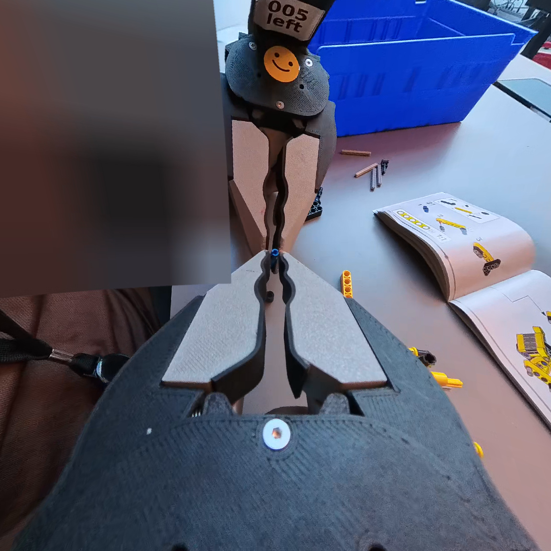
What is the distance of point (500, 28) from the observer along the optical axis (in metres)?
0.304

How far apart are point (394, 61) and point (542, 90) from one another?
1.370 feet

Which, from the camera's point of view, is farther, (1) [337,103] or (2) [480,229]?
(1) [337,103]

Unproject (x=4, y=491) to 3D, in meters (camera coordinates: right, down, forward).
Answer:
(-0.176, 0.140, 0.150)

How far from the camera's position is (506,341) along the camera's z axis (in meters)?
0.180

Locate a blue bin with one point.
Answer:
(417, 74)

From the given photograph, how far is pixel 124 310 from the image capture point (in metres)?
0.274

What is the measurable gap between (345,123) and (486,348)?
0.308m

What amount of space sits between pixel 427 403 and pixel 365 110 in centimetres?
36.6

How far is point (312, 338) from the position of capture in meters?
0.077

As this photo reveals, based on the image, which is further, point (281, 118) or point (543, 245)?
point (543, 245)

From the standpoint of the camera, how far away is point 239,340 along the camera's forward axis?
0.076 m

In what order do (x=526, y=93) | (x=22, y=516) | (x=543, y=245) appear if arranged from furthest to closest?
1. (x=526, y=93)
2. (x=543, y=245)
3. (x=22, y=516)

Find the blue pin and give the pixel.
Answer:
(275, 252)

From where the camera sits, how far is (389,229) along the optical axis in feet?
0.807

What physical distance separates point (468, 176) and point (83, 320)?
46.6 centimetres

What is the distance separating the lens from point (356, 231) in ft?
0.799

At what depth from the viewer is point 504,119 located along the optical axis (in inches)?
14.77

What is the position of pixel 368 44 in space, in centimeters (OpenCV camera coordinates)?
(9.7, -24.2, 24.3)
